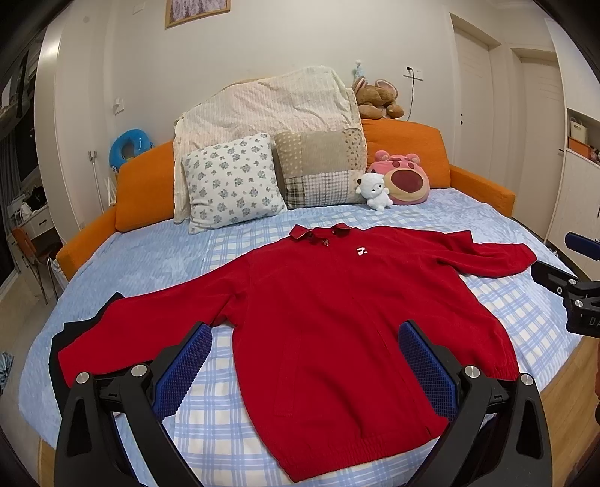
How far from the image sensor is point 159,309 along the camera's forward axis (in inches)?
20.75

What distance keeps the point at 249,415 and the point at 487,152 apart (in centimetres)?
227.7

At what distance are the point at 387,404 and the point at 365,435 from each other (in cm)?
6.1

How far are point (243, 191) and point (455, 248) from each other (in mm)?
791

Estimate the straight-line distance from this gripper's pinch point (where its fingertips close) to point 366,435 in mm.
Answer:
271

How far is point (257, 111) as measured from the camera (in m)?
1.008

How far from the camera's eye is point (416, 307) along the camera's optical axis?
1.449 feet

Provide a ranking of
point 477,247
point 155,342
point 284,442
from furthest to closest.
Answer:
1. point 477,247
2. point 155,342
3. point 284,442

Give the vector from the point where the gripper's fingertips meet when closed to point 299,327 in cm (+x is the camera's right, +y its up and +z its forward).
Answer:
(-0.2, -11.0, 33.0)

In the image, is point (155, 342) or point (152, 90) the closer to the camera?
point (155, 342)

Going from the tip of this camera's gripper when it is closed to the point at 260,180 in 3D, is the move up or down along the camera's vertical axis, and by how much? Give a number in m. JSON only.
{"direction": "up", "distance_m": 0.352}

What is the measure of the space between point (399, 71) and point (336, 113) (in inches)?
24.06

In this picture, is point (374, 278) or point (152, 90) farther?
point (152, 90)

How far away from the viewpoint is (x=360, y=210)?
0.976 metres

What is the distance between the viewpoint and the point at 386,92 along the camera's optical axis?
1012 mm

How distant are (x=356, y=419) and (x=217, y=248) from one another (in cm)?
71.0

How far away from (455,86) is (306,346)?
1900mm

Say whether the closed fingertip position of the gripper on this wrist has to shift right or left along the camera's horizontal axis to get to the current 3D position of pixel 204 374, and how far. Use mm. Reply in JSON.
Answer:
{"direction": "left", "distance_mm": 192}

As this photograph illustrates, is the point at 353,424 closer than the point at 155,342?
Yes

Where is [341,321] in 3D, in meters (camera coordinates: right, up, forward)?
(0.083, -0.129, 0.451)

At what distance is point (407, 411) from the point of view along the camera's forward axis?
0.884 ft

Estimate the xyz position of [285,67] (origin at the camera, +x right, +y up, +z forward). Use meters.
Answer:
(-0.081, 1.077, 1.000)

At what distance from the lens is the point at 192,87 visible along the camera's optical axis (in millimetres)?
1002

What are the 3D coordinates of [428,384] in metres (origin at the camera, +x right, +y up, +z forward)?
(0.053, -0.053, 0.075)

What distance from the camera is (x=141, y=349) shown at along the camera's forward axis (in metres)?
0.366

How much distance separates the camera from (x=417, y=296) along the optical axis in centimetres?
46.7

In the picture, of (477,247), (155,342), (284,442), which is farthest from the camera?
(477,247)
